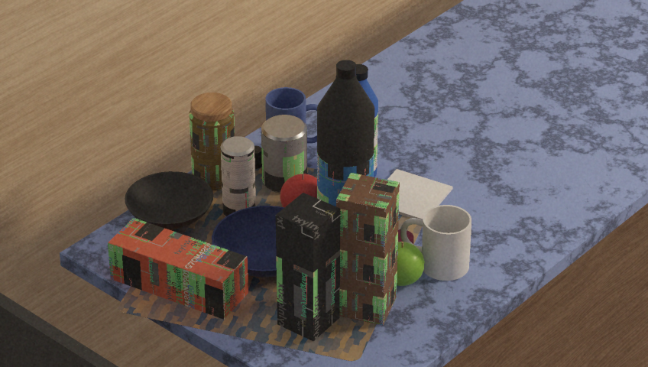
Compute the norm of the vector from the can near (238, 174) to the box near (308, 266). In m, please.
Approx. 0.31m.
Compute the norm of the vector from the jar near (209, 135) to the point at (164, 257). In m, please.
Approx. 0.27m.
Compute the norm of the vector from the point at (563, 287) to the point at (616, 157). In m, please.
Approx. 1.22m.
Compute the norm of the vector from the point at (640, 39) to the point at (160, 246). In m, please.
Approx. 1.09m.
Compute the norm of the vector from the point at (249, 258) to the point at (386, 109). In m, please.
Approx. 0.48m.
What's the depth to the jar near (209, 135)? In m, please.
Approx. 3.17m.
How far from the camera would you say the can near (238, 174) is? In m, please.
Approx. 3.11m.
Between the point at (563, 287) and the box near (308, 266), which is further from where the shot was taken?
The point at (563, 287).
